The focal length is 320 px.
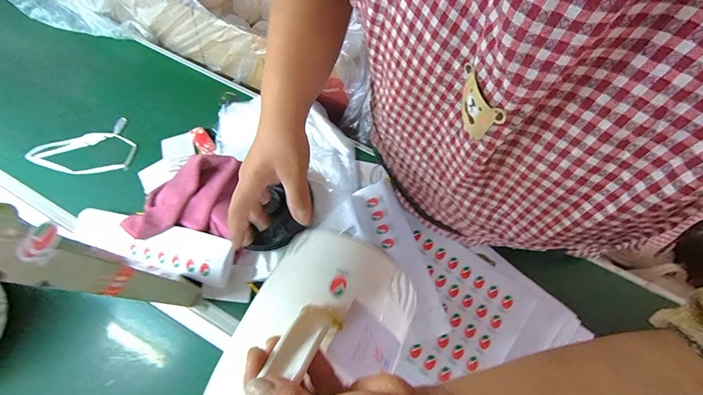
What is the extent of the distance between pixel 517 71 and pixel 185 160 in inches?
20.26

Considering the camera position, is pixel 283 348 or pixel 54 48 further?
pixel 54 48

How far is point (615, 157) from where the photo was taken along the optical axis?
187 mm

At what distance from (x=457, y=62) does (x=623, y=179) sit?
126mm

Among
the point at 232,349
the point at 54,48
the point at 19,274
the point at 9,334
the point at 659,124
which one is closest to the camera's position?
the point at 659,124

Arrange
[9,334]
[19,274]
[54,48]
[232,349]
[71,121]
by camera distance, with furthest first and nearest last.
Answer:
[54,48], [71,121], [9,334], [232,349], [19,274]

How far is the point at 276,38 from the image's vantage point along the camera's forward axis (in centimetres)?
31.4

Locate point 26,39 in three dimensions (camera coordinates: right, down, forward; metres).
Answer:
(-0.646, -0.314, 0.641)

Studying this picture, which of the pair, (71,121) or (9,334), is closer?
(9,334)

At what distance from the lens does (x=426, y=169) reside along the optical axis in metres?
0.331

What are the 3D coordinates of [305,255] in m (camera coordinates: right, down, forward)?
(-0.046, 0.057, 0.319)

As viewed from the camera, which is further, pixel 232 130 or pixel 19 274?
pixel 232 130

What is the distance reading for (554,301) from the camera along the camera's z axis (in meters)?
0.456

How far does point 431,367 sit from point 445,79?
358 mm

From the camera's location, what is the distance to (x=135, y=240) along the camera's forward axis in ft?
1.502

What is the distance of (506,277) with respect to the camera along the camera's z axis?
18.44 inches

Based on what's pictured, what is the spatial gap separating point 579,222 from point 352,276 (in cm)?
18.3

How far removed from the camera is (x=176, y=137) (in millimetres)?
550

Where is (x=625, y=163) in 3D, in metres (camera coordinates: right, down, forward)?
(0.158, -0.020, 0.186)

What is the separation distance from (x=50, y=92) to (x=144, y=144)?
235 millimetres

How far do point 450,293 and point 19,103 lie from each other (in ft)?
2.696

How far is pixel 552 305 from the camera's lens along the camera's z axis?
0.453 m

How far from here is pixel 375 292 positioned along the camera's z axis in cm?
29.4
